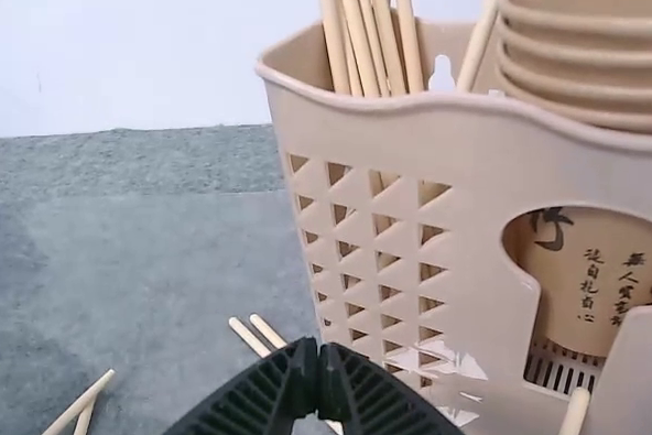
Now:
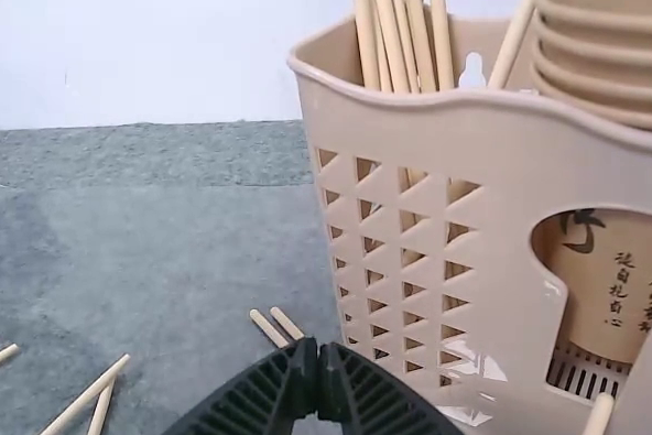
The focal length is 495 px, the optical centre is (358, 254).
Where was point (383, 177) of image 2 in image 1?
[355, 181]
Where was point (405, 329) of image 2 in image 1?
[384, 332]
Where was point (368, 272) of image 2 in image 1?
[345, 276]
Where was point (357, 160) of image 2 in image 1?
[328, 165]
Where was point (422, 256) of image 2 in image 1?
[397, 258]
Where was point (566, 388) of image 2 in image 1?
[544, 384]
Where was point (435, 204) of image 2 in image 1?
[407, 206]
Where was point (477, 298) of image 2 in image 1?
[453, 299]
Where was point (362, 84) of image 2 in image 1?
[332, 89]
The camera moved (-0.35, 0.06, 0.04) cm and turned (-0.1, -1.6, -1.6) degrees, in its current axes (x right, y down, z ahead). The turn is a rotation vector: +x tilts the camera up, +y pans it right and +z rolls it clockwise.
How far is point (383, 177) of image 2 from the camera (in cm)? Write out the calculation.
In image 1: (355, 181)
Lens distortion: small
With the camera's turn undone = (355, 181) rotated by (0.1, 1.6, 1.6) degrees = (371, 180)
Parallax in x = 371 - 383 = -12 px
Pixels from centre = 371 - 358 = 13 px
Depth = (focal length * move right - pixels from centre * move ahead) / parallax = (495 * (-0.35) - 13 * 0.04) / (-12) = (-173.25 - 0.52) / (-12) = -173.77 / (-12) = 14.5 cm
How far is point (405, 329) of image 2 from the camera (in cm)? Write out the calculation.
In image 1: (384, 332)
Lens distortion: small
With the camera's turn undone = (384, 332) rotated by (0.1, 1.6, 1.6) degrees = (396, 332)
Parallax in x = 396 - 405 = -9 px, too small to triangulate
Estimated depth ~ 18.9 cm
